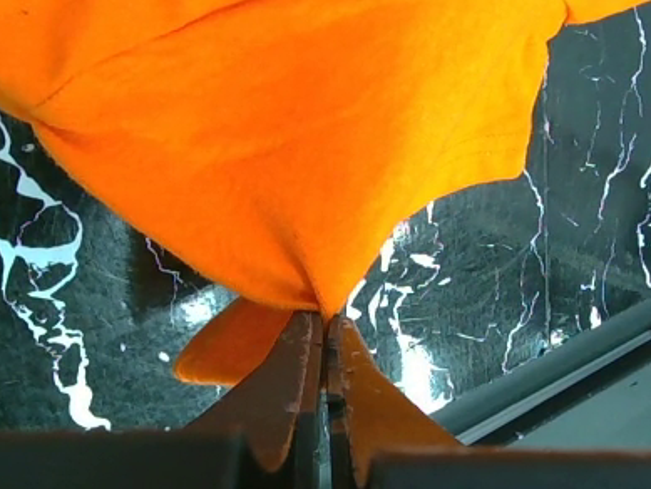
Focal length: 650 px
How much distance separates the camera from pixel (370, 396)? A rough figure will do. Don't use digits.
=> nine centimetres
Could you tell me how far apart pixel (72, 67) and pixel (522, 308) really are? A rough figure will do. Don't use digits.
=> twenty-three centimetres
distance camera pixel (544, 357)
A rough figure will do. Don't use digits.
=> thirty-three centimetres
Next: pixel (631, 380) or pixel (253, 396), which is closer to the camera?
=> pixel (253, 396)
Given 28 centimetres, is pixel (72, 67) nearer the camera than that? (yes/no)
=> yes
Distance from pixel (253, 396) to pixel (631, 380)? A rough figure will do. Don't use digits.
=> thirty-four centimetres
